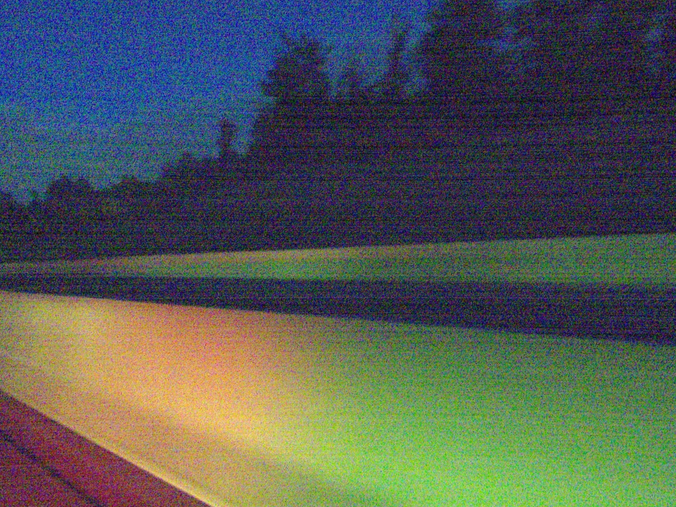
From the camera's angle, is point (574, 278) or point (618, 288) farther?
point (574, 278)

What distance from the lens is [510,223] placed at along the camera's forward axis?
27.8 metres

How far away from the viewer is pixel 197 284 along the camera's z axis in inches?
268

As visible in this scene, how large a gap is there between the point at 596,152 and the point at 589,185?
3.97m

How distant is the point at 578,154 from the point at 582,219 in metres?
7.97

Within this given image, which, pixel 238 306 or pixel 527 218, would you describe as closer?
pixel 238 306

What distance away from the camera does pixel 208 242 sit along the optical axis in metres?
49.1

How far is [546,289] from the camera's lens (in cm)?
369

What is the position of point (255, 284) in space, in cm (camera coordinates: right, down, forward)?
(-99, 37, 616)

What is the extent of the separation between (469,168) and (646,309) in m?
35.0

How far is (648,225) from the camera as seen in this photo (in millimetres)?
22123

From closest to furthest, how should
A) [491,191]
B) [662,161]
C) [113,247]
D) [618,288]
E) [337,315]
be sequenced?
[618,288]
[337,315]
[662,161]
[491,191]
[113,247]

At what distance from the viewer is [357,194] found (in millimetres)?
42698

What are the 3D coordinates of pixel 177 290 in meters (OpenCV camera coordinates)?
(-2.33, 0.53, 7.44)

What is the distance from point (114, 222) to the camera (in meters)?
81.8

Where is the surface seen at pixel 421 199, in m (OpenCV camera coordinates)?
(6.01, -3.76, 35.78)

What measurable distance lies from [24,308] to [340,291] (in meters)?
4.29

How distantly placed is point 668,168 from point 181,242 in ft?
145

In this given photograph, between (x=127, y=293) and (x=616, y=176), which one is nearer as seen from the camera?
(x=127, y=293)

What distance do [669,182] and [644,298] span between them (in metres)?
25.7

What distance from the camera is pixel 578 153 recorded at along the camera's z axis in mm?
31424

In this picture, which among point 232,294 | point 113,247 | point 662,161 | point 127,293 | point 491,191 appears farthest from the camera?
point 113,247

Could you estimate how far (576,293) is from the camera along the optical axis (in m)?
3.46
